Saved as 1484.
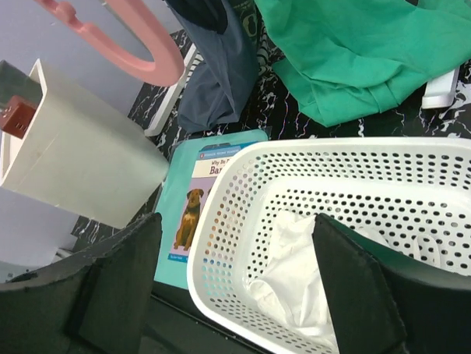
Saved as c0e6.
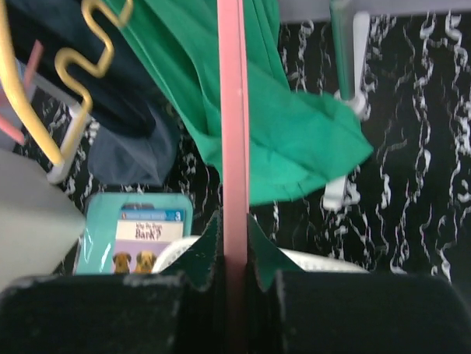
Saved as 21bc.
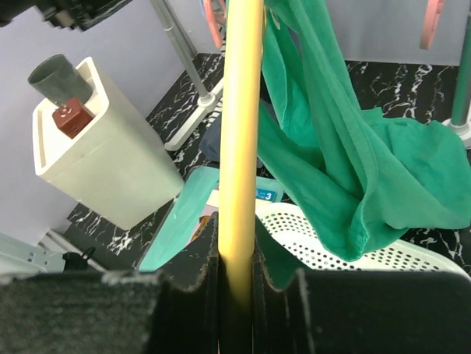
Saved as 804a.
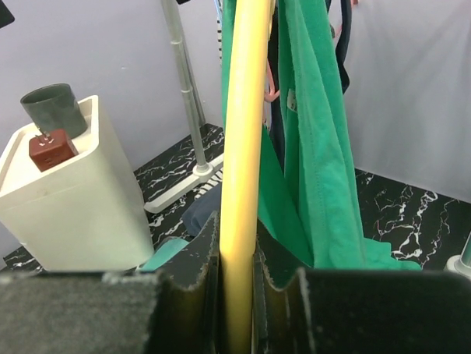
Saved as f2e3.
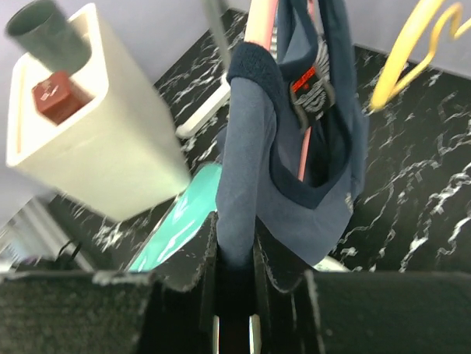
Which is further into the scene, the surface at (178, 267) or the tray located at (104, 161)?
the tray located at (104, 161)
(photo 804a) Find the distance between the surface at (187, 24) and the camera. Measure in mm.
886 mm
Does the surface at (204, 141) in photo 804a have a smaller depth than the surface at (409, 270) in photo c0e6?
no
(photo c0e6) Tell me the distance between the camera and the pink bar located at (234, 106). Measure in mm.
87 mm
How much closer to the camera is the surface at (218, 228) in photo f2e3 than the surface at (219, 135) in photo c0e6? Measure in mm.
261 mm
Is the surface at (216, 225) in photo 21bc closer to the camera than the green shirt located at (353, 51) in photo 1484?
yes
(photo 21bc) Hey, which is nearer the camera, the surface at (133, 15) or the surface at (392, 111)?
the surface at (392, 111)
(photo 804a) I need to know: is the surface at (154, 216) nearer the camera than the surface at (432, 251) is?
no
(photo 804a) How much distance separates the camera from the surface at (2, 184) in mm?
513 mm
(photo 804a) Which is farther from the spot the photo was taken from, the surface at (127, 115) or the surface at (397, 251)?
the surface at (127, 115)
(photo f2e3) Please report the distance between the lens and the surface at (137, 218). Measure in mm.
643 mm
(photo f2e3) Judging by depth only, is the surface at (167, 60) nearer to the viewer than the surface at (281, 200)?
no
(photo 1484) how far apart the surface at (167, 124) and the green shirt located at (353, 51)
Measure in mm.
487 mm
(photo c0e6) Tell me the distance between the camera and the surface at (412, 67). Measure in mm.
535 mm
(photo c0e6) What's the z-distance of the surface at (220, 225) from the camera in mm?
123 mm
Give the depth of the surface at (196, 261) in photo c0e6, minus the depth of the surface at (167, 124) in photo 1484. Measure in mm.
-693 mm
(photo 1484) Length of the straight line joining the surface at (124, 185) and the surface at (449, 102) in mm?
582 mm
